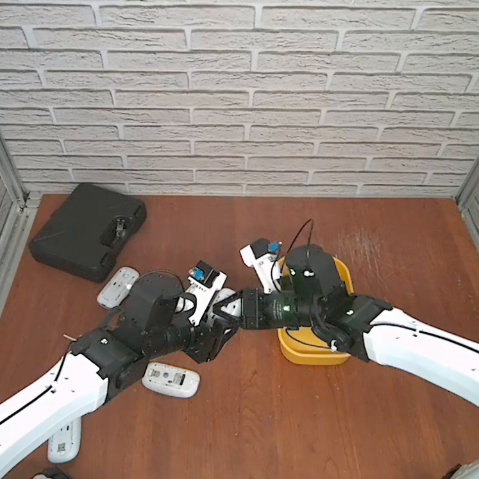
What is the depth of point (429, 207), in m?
1.221
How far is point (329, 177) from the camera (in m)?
1.223
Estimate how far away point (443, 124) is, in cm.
110.0
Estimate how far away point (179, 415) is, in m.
0.876
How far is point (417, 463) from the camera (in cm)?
82.7
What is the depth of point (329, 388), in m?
0.912
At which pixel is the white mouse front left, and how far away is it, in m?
(65, 447), 0.815 m
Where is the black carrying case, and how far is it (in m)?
(83, 236), 1.070 m
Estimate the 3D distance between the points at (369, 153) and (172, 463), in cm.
83.8
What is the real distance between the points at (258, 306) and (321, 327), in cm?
10.8
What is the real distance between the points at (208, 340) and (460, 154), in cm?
85.3
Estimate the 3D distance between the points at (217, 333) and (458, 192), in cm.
89.1
